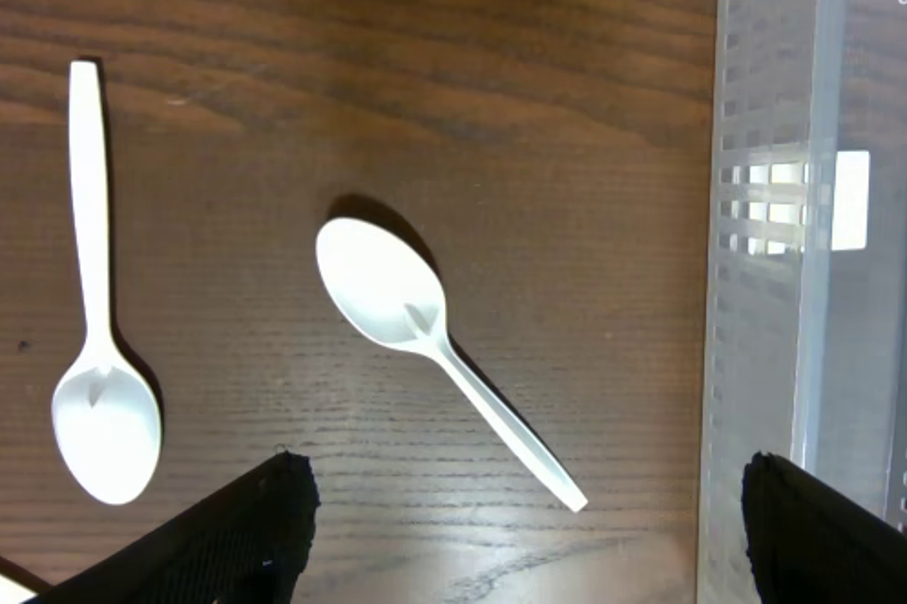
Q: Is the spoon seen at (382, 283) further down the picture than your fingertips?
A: no
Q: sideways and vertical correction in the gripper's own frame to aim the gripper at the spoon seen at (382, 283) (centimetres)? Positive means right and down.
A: [-5.5, 3.4]
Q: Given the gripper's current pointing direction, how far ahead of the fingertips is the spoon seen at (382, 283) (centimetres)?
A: 14.0
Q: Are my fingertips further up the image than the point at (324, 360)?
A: no
